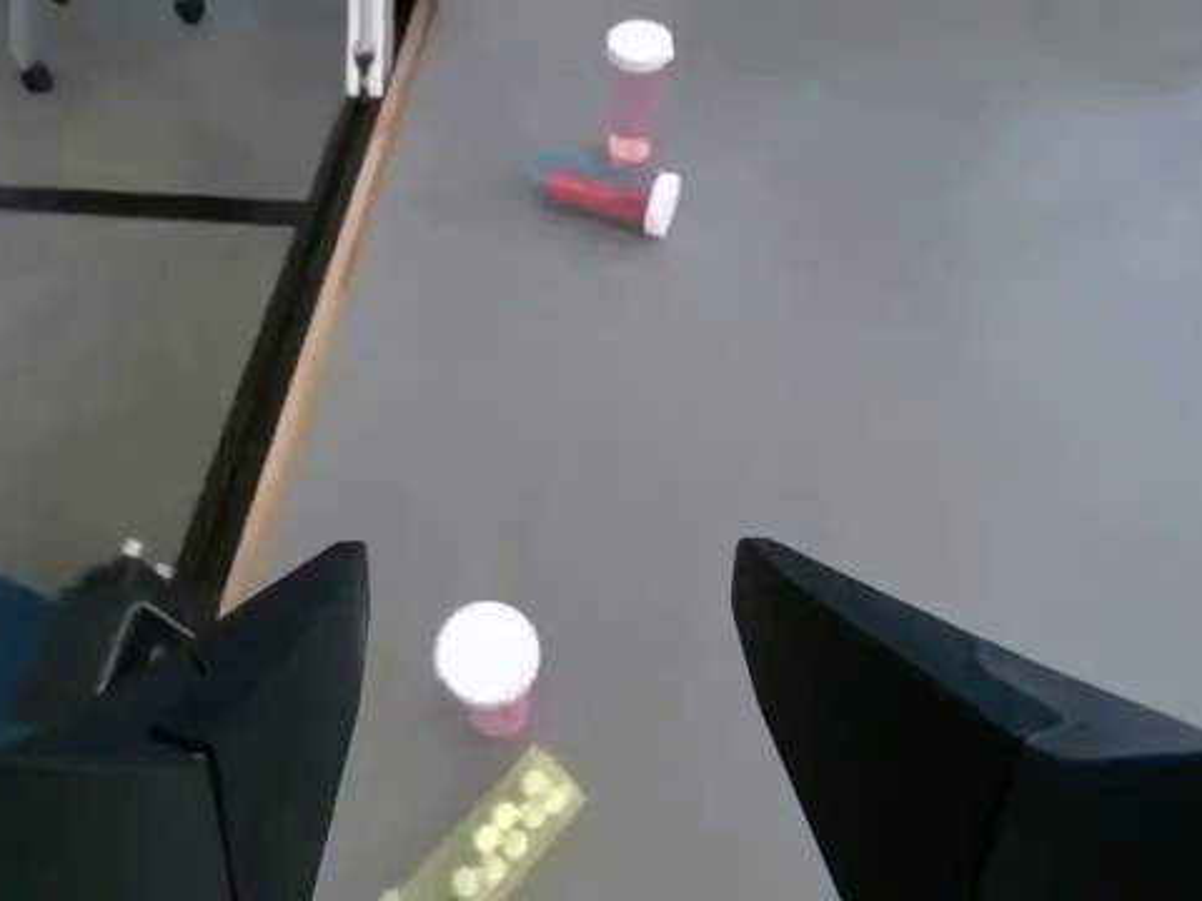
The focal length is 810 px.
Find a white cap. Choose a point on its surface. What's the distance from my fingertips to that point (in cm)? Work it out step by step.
Where the fingertips would meet: at (567, 591), depth ~ 10.9 cm
White cap: at (487, 664), depth ~ 20.4 cm
Ahead = object depth - fingertip depth = 20.4 - 10.9 = 9.5 cm
Right of the fingertips ~ -1.1 cm
Down from the fingertips ~ 3.5 cm
Total distance = sqrt(ahead**2 + right**2 + down**2) = sqrt(9.5**2 + (-1.1)**2 + 3.5**2) = 10.2 cm
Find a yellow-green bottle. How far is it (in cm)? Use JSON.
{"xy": [487, 842], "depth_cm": 23.1}
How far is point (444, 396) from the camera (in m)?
0.319
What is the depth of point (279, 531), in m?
0.294
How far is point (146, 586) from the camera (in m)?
0.244
